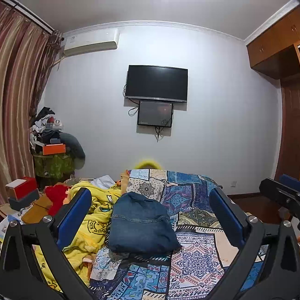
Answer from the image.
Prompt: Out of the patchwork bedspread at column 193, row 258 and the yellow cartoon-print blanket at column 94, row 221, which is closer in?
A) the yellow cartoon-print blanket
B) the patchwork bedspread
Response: B

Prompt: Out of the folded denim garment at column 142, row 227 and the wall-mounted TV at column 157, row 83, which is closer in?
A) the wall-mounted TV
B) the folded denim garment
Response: B

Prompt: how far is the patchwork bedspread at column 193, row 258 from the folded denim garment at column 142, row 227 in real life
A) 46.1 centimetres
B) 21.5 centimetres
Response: B

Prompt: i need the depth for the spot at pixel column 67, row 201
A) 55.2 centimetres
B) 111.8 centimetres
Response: A

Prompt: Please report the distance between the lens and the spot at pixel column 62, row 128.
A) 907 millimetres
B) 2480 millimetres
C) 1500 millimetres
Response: C

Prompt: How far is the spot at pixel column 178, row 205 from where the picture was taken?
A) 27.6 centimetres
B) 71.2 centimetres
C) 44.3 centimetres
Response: B

